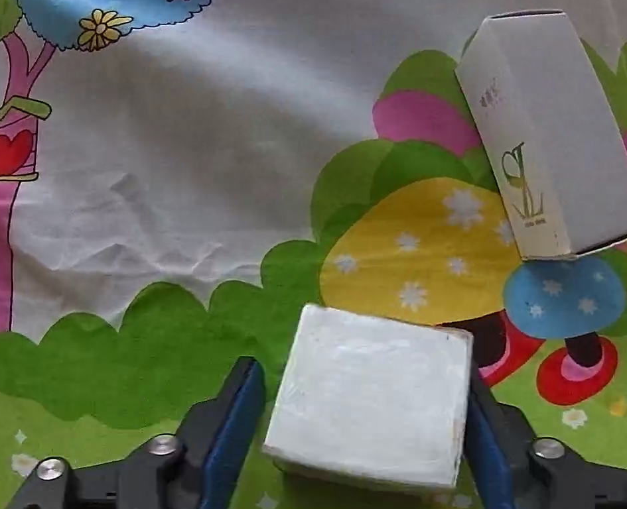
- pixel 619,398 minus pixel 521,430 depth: 3 centimeters
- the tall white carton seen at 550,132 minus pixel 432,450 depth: 2 centimeters
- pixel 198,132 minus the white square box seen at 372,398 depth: 5 centimeters
